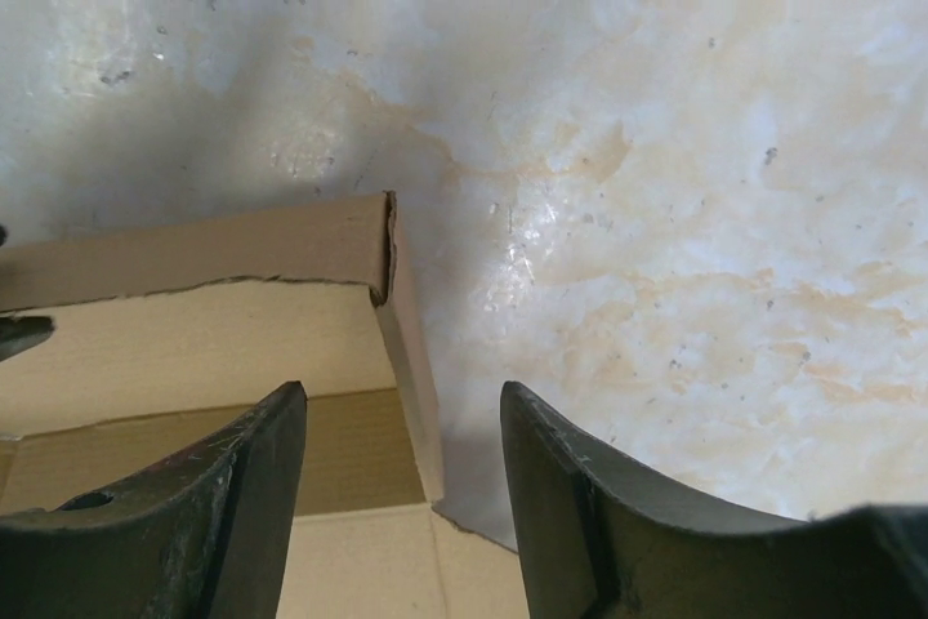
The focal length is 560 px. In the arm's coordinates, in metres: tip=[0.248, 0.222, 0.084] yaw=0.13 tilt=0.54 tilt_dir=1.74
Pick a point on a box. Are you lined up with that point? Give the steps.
Box: pixel (206, 310)
Spot straight below the gripper: (409, 307)
Offset right in the picture ≈ -0.072 m
Offset up in the picture ≈ 0.003 m
Picture right, in the arm's axes = (cos(yaw), sin(yaw)) = (cos(0.13), sin(0.13)) = (0.992, 0.130)
Picture up, in the arm's axes = (-sin(yaw), cos(yaw)) = (-0.130, 0.992)
Move = offset right · picture right + offset up · picture up = -0.072 · (0.992, 0.130) + 0.003 · (-0.130, 0.992) = (-0.072, -0.006) m
New position = tip + move = (0.248, 0.222) + (-0.072, -0.006) = (0.176, 0.216) m
Distance to move = √((-0.072)² + (-0.006)²) = 0.072 m
Lined up (within 0.02 m)? 0.072 ≥ 0.02, so no
